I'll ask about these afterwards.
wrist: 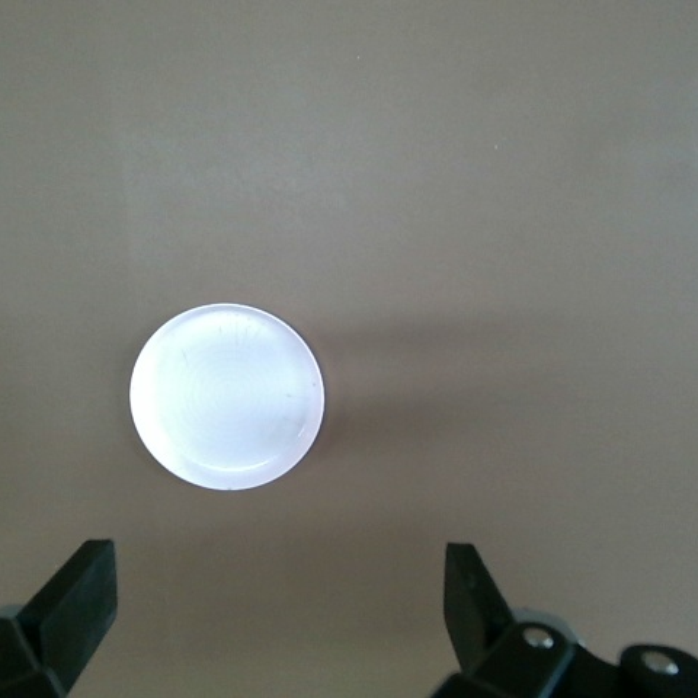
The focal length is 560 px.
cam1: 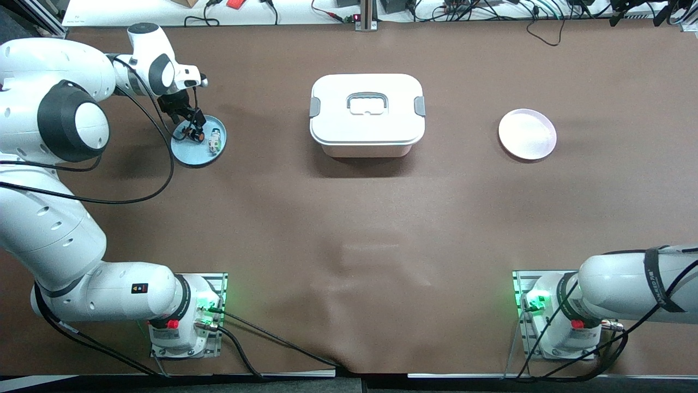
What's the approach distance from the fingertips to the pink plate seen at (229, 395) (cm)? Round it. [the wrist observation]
39 cm
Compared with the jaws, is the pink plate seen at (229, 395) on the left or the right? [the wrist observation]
left
